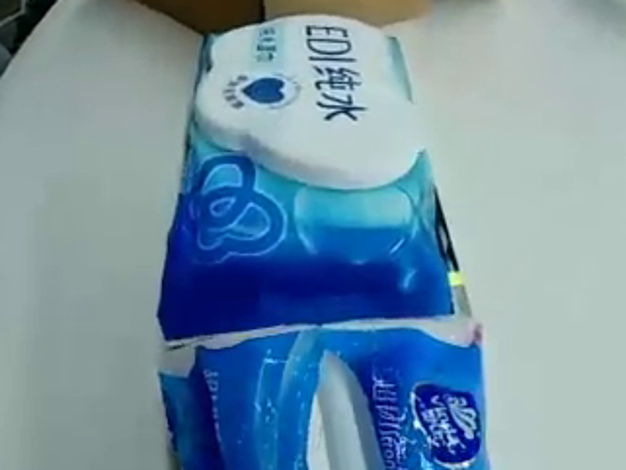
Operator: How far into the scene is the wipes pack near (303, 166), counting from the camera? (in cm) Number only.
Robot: 11.4
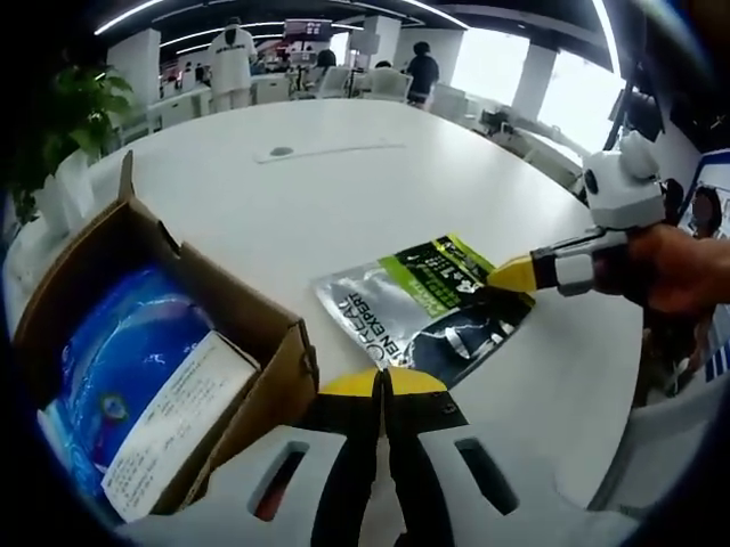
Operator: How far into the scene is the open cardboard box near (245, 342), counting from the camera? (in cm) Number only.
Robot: 8.4
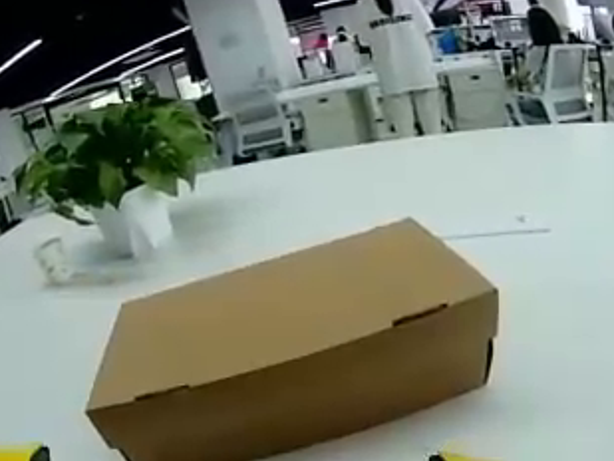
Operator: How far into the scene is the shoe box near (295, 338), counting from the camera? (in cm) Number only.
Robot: 27.1
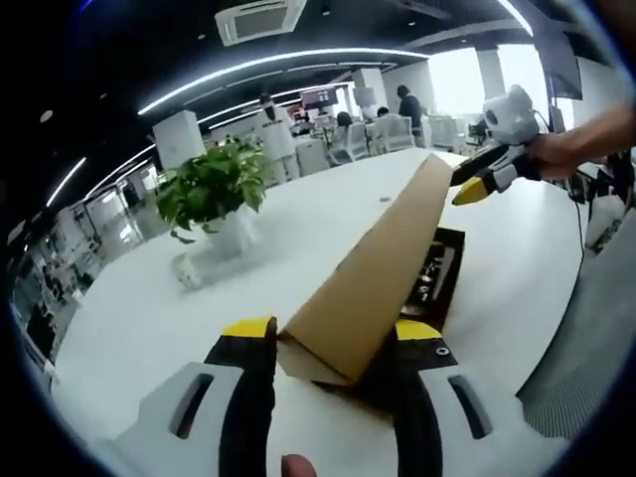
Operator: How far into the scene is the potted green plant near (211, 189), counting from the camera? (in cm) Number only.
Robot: 43.8
